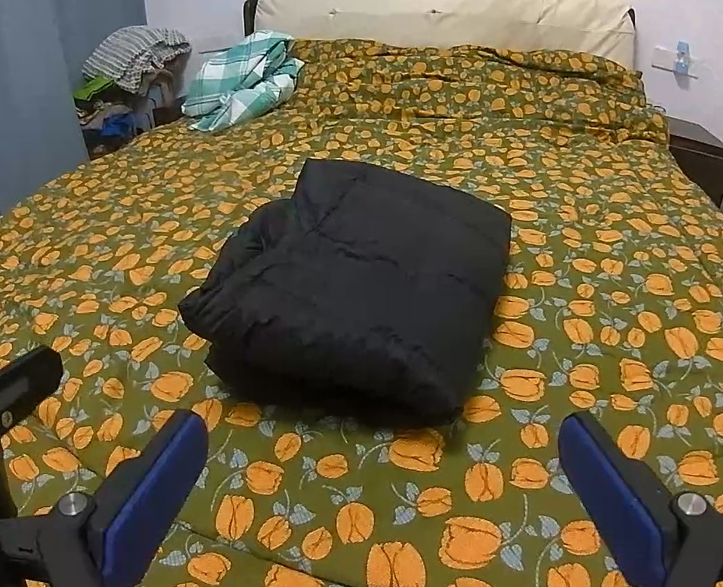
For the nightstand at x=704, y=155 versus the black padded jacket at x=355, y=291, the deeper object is the nightstand.
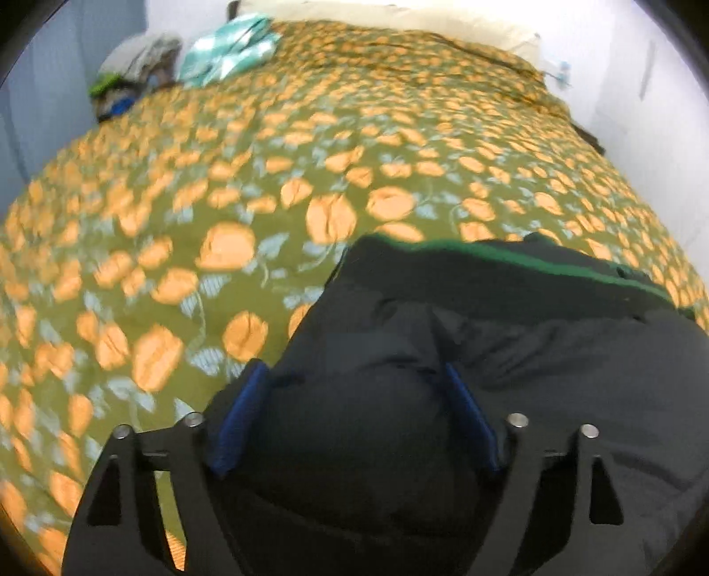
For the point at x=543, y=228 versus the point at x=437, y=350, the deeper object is the point at x=543, y=228.
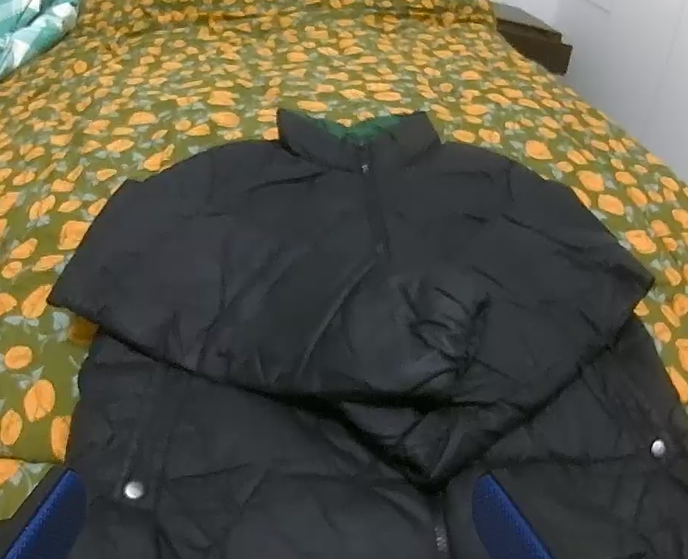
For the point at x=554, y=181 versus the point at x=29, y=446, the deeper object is the point at x=554, y=181.
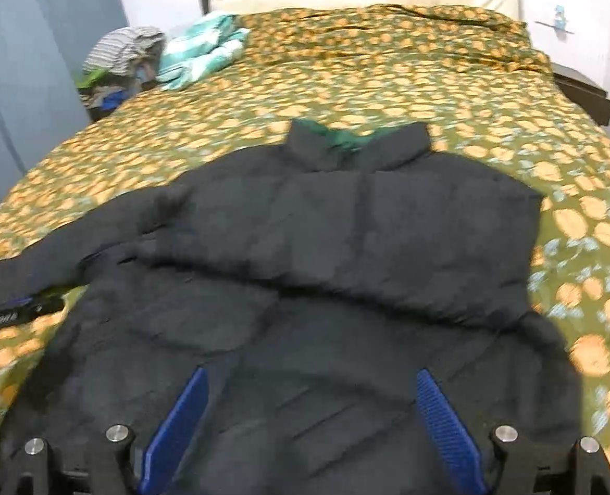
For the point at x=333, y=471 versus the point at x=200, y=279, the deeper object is the point at x=200, y=279.
